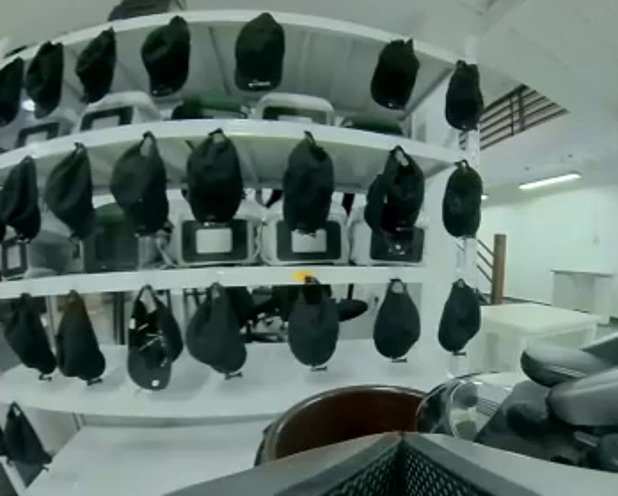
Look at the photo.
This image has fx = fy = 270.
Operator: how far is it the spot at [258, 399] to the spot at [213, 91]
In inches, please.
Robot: About 50.4 in.
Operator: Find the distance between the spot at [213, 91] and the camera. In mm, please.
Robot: The depth is 1230 mm.
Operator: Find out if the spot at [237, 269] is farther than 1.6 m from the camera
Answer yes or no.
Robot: No.
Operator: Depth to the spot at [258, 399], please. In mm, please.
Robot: Approximately 758 mm.
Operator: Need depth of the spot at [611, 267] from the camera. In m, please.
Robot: Around 2.214 m.
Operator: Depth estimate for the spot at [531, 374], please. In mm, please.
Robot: I'd say 123 mm.
